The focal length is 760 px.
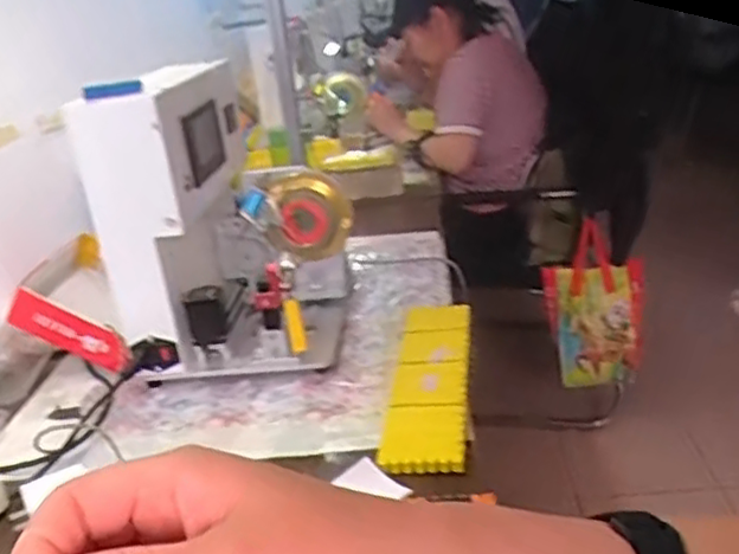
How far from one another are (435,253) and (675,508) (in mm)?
765

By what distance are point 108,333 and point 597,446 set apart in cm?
119.6

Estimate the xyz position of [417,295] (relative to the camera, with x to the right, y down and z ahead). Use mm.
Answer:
(68, 26, 1073)

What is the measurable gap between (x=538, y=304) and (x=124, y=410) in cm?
109.3

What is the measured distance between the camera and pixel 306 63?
6.546 ft

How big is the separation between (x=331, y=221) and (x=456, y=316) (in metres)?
0.22

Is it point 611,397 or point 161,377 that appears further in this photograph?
point 611,397

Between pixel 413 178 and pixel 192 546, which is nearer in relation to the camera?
pixel 192 546

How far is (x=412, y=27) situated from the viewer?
197.0 cm

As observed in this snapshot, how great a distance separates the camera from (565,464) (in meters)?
1.64

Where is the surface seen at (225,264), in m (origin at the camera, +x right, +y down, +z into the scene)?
(-0.212, -0.018, 1.111)

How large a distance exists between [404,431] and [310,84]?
57.60 inches

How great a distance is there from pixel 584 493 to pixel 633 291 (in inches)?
17.39

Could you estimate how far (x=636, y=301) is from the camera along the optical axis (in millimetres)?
1644

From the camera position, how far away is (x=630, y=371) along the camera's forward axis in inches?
67.13

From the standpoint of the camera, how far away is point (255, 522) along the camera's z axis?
0.803 feet

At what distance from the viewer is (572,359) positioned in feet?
5.56

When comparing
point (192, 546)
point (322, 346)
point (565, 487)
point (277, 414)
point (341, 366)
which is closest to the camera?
point (192, 546)

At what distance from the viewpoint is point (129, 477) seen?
25.4 cm

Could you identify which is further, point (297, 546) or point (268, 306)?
point (268, 306)

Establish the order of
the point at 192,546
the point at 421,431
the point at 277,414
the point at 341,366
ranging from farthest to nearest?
the point at 341,366 → the point at 277,414 → the point at 421,431 → the point at 192,546

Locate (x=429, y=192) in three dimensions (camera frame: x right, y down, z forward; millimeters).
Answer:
(114, -162, 1445)

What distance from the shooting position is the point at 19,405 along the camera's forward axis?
935mm
